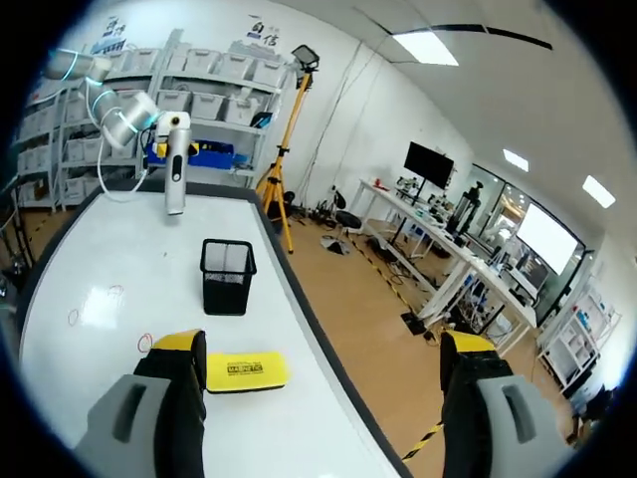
**Along the viewing direction, how far away is the spot at 354,146? Reply in plain English.**
Close to 2.70 m.

**1 m — is the spot at 394,258 closer than that to the camera?**
no

**farther from camera: the spot at 321,420 or the spot at 382,190? Reply in plain English.**
It would be the spot at 382,190.

**I'm wondering how far the spot at 354,146 is from the spot at 321,420. Reply in plain English.**
Roughly 2.99 m.

